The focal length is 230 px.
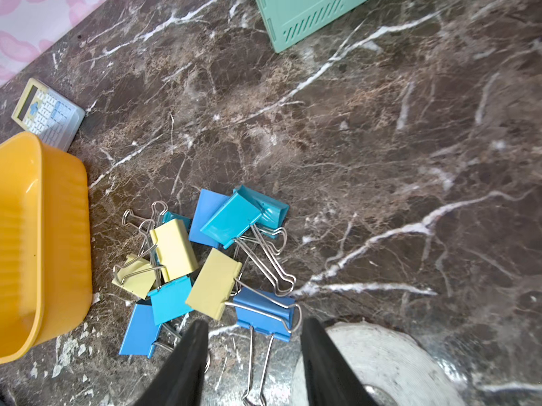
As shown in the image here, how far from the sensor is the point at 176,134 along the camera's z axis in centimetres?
27.3

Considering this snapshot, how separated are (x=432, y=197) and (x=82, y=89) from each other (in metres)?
0.484

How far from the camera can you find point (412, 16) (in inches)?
8.65

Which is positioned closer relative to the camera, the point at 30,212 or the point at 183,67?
the point at 183,67

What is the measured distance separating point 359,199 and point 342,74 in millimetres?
116

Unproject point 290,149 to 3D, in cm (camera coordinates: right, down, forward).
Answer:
(1.8, -5.0, 23.2)

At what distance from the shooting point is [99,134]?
1.029 ft

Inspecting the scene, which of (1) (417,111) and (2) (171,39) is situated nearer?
(1) (417,111)

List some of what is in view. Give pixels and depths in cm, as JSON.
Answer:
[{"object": "blue clip", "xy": [263, 313], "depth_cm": 18.8}]

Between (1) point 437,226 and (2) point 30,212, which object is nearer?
(1) point 437,226

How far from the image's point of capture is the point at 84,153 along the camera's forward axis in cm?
31.7

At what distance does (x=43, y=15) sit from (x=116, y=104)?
0.259 metres

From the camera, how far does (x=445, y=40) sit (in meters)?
0.210

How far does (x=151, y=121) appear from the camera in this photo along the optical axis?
0.288 metres

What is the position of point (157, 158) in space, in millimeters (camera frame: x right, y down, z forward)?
(-145, -53, 277)

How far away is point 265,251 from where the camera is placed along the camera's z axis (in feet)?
0.674

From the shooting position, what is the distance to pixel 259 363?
209 mm

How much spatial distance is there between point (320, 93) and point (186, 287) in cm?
22.2
